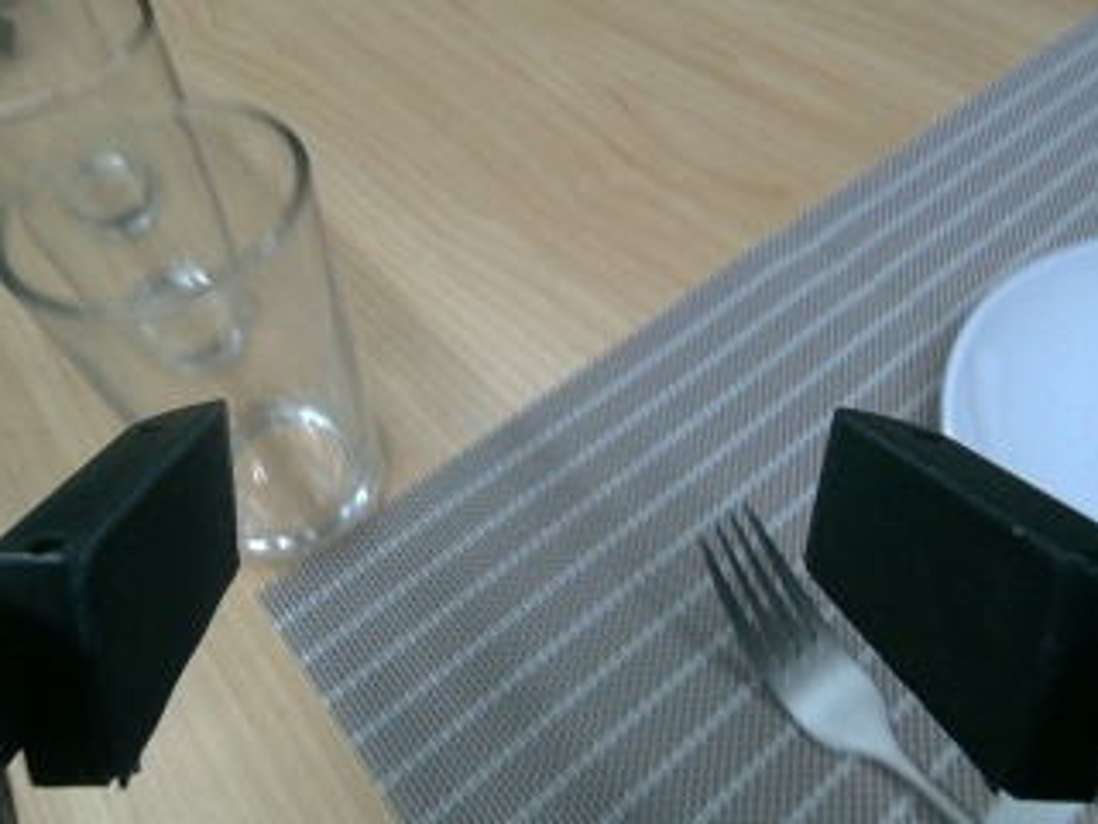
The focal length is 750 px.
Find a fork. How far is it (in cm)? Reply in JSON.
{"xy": [801, 664], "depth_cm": 18.6}
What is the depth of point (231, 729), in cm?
19.1
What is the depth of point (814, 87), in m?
0.33
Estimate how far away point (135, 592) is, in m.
0.07
